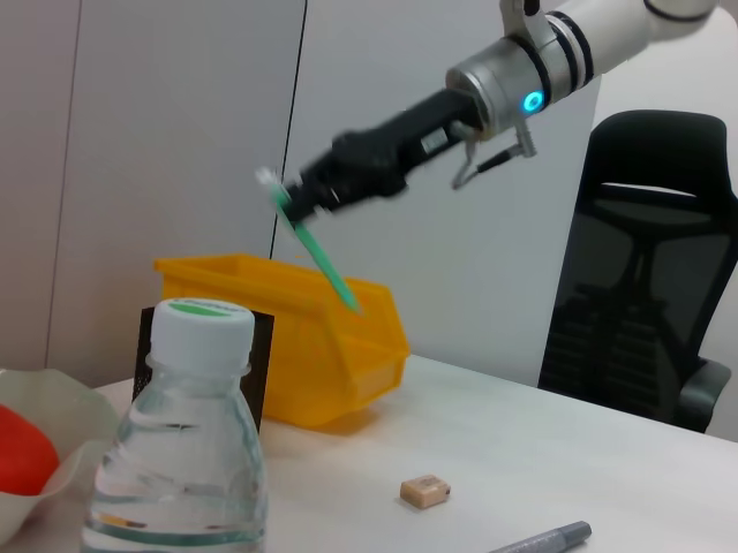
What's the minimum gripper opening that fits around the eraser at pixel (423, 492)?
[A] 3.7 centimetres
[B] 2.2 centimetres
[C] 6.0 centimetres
[B] 2.2 centimetres
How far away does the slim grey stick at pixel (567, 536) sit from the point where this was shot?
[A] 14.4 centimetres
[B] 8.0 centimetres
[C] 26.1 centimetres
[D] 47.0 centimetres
[D] 47.0 centimetres
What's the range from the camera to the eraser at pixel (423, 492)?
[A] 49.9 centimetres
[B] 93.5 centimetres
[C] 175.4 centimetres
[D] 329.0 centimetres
[A] 49.9 centimetres
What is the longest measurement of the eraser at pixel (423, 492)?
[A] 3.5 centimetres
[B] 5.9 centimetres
[A] 3.5 centimetres
